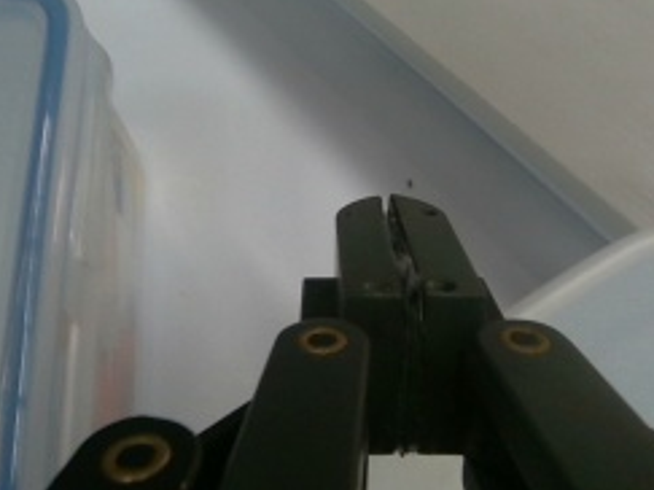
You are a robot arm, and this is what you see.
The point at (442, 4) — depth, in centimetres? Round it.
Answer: That's 19 cm.
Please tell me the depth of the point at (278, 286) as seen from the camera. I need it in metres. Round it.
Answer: Depth: 0.17 m.
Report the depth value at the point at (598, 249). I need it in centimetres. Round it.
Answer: It's about 17 cm away.
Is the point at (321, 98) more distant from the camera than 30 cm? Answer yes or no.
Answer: no
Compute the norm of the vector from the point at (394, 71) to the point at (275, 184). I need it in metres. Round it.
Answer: roughly 0.06 m
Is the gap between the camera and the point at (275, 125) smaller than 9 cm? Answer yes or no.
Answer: no
